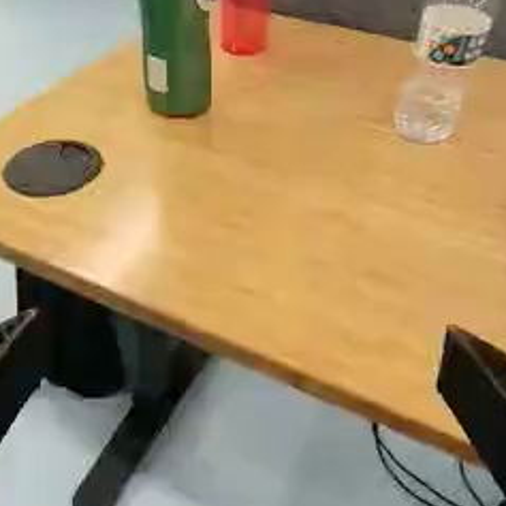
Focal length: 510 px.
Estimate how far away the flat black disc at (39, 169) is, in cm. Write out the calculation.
Physical span: about 9.4 cm
Opposite edges: (2, 176), (101, 160)
Span in the image = sqrt((101 - 2)^2 + (176 - 160)^2) = 100 px
Depth = focal length * physical span / span in the image = 510 * 9.4 / 100 = 47.9 cm
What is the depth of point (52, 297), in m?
0.927
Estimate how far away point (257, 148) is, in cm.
53.7
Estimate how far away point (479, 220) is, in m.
0.459
